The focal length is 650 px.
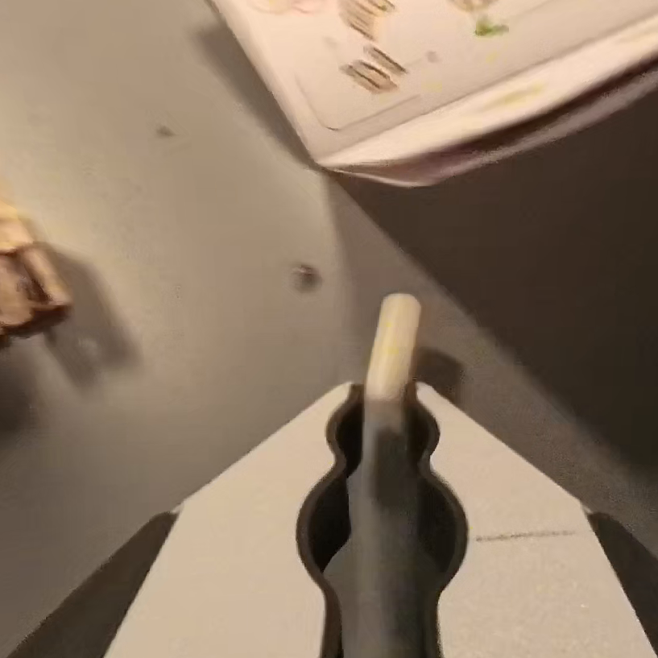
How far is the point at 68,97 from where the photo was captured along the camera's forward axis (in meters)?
0.22

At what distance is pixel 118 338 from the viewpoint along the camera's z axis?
0.582ft

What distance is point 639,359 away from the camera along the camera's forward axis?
0.16m

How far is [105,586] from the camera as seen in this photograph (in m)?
0.08

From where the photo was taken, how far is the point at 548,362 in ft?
0.53
